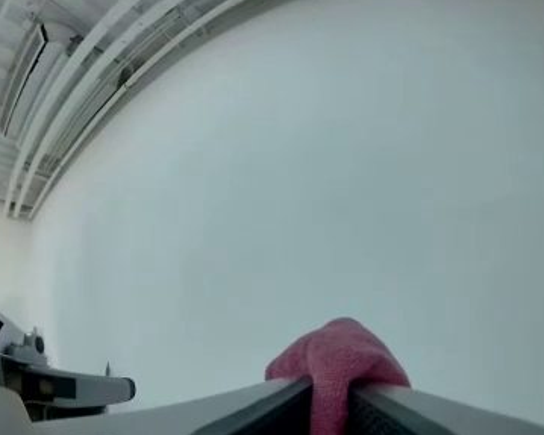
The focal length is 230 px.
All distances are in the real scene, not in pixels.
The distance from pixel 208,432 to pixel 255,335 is 62.0cm.
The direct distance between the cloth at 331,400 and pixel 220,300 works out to 67.4cm.
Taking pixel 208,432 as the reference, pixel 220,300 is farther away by 64.8cm.
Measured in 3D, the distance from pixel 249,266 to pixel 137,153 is 99.5cm.
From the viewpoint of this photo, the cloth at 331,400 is 7.4cm away.
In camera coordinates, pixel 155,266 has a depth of 89.3cm.
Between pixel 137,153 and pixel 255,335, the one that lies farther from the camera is pixel 137,153.
